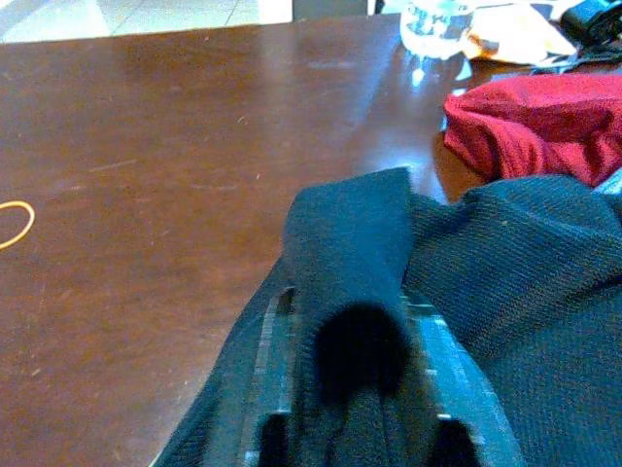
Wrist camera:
- Give the 3D distance separating the surface at column 288, row 58 and the surface at column 218, row 425. Use centimeters.
- 39.6 cm
- I need the actual distance from the surface at column 93, row 266 to the surface at column 504, row 140, not the on-screen one. Use centimeters.
- 28.1 cm
- farther from camera: the surface at column 288, row 58 or the surface at column 93, row 266?
- the surface at column 288, row 58
